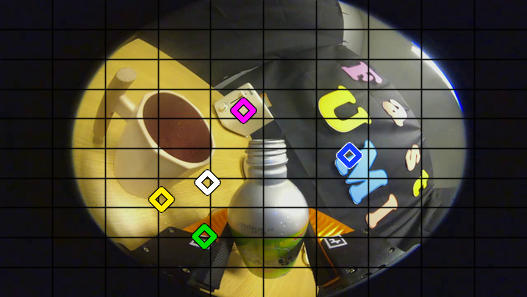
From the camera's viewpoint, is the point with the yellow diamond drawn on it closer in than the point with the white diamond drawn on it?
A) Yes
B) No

A

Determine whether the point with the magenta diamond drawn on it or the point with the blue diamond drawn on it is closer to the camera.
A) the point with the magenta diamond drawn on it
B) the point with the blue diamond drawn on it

A

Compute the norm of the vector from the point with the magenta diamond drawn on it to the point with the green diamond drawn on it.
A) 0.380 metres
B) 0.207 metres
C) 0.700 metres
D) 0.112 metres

A

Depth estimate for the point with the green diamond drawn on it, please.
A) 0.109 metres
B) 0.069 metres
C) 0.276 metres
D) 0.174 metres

B

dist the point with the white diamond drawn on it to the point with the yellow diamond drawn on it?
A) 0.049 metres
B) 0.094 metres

B

